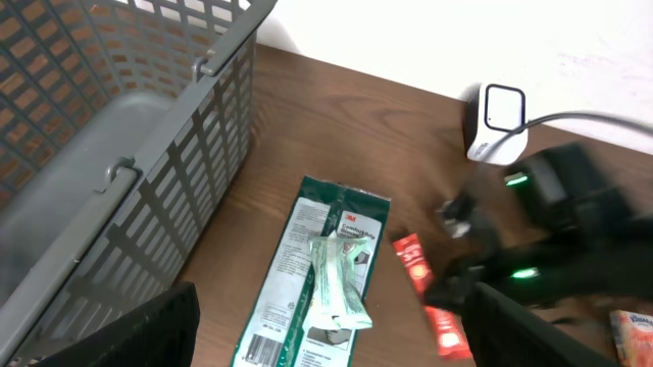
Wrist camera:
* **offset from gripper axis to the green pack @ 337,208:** right 1 centimeter, down 18 centimeters
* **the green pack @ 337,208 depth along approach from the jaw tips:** 36 centimeters
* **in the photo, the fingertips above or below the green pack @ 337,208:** below
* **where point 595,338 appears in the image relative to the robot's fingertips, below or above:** below
